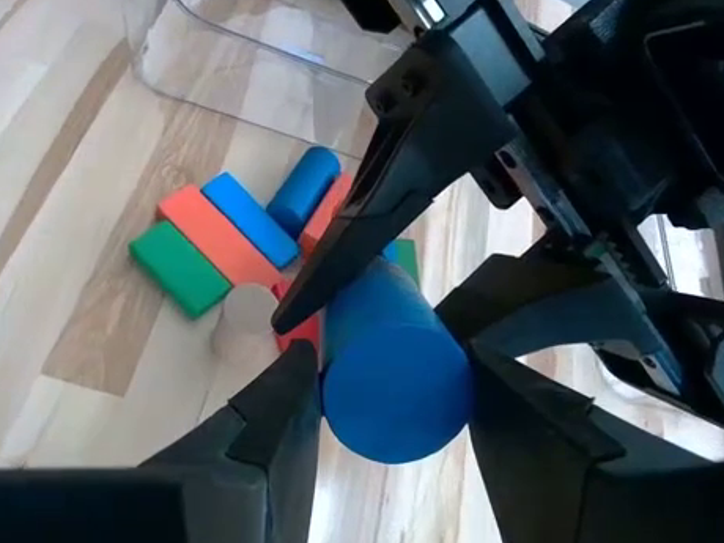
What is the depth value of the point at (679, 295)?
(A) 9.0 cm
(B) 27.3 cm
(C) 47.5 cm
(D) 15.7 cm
D
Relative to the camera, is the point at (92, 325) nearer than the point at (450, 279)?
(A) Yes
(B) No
A
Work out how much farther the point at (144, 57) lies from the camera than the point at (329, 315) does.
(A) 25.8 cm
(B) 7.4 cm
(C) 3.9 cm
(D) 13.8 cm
A
